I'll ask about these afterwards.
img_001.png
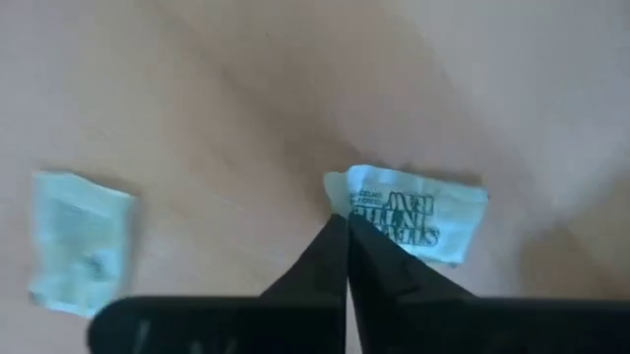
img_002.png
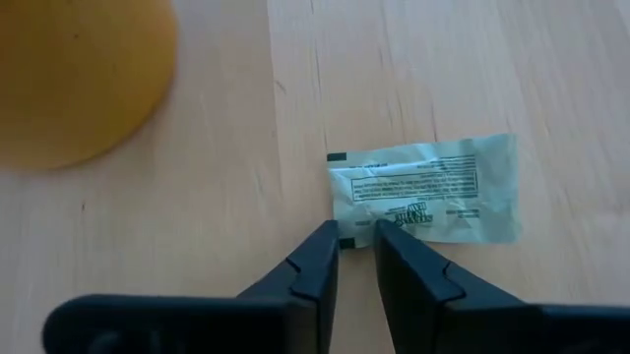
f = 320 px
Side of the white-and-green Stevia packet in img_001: left.
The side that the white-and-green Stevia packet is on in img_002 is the right.
